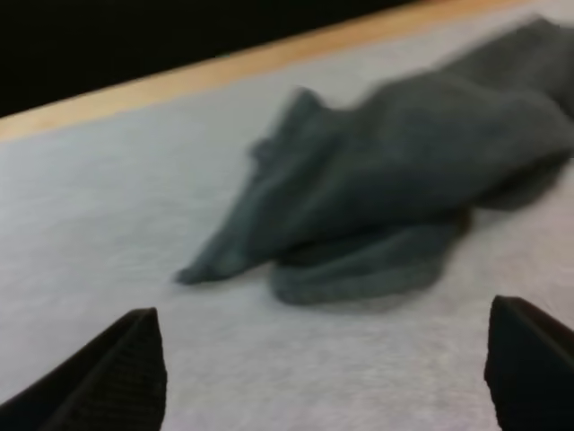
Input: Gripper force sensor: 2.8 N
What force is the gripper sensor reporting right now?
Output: 2.8 N
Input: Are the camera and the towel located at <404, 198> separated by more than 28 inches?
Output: No.
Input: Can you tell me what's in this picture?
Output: A crumpled dark grey-green cloth lies on a pale surface with a light brown edge, with two dark gripper fingertips at the bottom corners.
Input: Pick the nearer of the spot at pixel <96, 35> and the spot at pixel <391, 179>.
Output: spot at pixel <391, 179>
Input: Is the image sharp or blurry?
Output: Quite blurry
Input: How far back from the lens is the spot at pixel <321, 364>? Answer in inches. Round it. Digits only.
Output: 15
